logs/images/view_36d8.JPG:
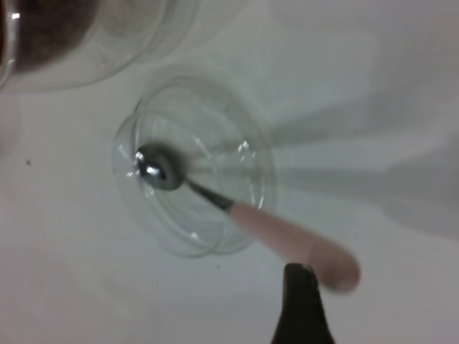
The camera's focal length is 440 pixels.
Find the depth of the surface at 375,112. The surface at 375,112 sits about 15.7 cm away.
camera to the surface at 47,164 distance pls The depth is 32.3 cm.
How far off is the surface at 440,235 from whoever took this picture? Approximately 15.9 cm.
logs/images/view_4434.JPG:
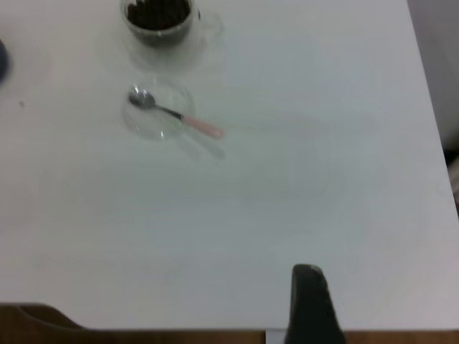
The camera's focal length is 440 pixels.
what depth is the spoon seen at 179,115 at It's about 53.0 cm away.
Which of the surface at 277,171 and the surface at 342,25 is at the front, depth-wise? The nearer one is the surface at 277,171.
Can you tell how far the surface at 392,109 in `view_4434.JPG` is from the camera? Maybe 54.1 cm.
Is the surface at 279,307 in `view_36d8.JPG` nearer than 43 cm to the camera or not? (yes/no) Yes.
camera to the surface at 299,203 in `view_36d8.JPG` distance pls 19.4 cm or so.
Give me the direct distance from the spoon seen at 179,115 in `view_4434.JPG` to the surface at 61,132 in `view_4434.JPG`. Roughly 13.9 cm in a straight line.
